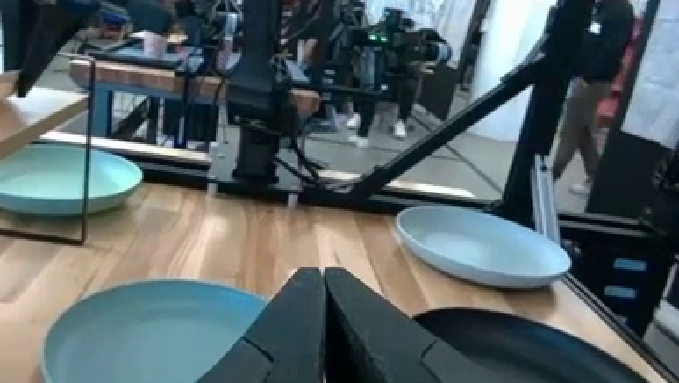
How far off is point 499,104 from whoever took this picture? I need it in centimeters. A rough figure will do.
About 76 cm
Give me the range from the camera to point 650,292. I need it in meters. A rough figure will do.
About 0.88 m
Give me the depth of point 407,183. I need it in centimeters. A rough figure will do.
About 86 cm
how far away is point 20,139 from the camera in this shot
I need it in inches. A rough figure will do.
About 14 in
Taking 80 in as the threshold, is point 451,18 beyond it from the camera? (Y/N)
Y
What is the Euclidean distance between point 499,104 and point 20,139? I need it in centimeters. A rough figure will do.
About 59 cm
